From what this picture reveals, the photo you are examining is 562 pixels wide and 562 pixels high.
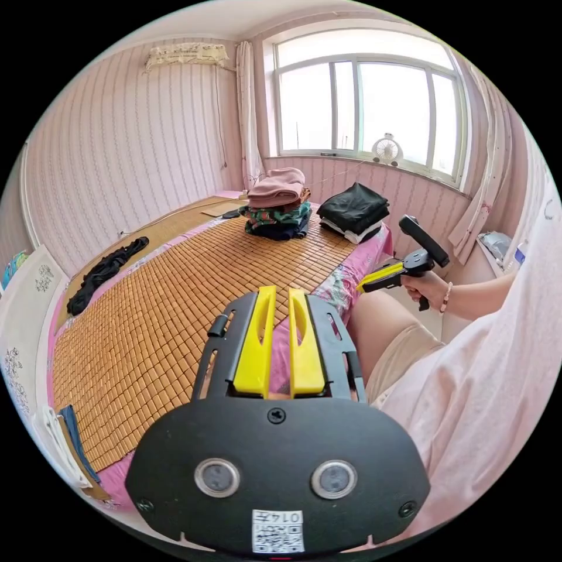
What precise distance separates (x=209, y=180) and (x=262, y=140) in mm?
812

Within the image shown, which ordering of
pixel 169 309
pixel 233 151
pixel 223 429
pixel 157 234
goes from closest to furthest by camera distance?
pixel 223 429 → pixel 169 309 → pixel 157 234 → pixel 233 151

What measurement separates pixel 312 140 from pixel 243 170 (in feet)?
3.150

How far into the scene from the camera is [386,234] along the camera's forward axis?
0.817 metres

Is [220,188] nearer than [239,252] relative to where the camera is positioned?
No

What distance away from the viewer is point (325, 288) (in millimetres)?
537

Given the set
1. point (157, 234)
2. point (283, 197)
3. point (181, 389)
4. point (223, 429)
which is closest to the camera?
point (223, 429)

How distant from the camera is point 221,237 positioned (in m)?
0.852

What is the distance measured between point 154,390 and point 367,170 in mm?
1918

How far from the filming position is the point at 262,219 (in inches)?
31.60

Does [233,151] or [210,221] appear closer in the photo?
[210,221]

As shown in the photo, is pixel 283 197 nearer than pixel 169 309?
No

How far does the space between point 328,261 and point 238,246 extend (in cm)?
43.1

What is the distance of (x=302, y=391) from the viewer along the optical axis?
61 millimetres

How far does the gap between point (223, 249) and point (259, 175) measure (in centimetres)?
155.8

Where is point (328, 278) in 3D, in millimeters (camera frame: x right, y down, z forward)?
(158, -30, 573)

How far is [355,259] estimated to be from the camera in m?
0.649

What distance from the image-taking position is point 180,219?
119.9 centimetres

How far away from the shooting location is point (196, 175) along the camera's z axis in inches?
60.33

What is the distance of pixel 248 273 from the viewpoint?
2.011 feet

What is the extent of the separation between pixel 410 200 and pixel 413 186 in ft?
0.426

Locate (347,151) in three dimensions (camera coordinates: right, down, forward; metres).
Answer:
(0.613, -1.300, 1.189)

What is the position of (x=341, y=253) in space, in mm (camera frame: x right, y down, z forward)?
(252, -146, 682)
